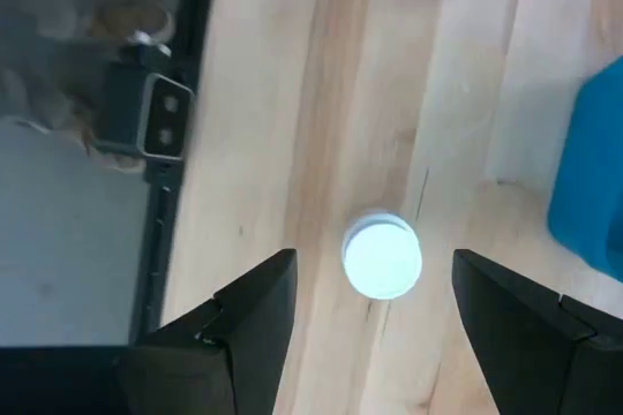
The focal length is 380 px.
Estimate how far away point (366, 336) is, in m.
0.246
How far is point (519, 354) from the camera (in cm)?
7.4
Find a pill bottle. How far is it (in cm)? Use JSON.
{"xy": [382, 256], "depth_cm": 17.4}
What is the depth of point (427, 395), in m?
0.249
